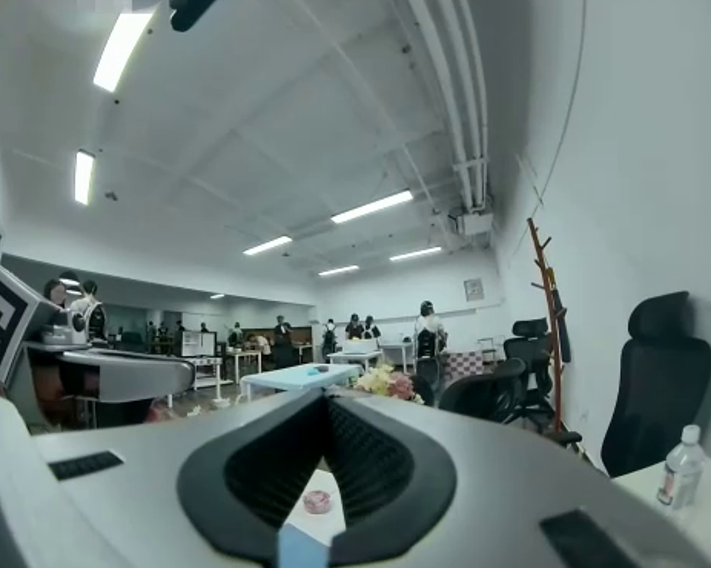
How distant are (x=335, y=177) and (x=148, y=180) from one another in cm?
315.3

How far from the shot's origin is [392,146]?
115.83 inches

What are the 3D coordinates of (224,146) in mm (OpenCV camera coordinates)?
(-1723, -1855, 2495)

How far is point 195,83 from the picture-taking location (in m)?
1.537

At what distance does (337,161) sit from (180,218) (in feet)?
11.082

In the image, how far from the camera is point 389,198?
2.804 meters

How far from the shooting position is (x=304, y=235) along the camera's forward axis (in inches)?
194.22

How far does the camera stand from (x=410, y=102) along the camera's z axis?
224.5cm

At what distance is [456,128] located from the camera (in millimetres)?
1669

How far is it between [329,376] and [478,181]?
2782 mm

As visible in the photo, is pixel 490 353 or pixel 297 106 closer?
pixel 297 106

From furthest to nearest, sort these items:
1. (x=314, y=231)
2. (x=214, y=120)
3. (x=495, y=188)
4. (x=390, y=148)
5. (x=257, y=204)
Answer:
(x=314, y=231) → (x=257, y=204) → (x=495, y=188) → (x=390, y=148) → (x=214, y=120)

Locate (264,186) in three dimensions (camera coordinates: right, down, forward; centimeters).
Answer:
(-150.6, -165.0, 349.2)

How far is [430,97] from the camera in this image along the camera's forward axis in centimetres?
218.2

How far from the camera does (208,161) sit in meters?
2.681

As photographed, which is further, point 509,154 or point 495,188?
point 495,188

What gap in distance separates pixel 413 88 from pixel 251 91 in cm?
179.0

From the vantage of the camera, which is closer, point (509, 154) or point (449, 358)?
point (509, 154)

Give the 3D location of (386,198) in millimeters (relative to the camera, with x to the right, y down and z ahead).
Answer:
(403, -1074, 2811)

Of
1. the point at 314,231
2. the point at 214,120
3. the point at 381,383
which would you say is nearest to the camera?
the point at 381,383

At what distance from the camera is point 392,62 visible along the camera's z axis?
5.779ft

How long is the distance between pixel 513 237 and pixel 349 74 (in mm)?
3071

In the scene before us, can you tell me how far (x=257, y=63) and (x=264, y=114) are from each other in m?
0.648
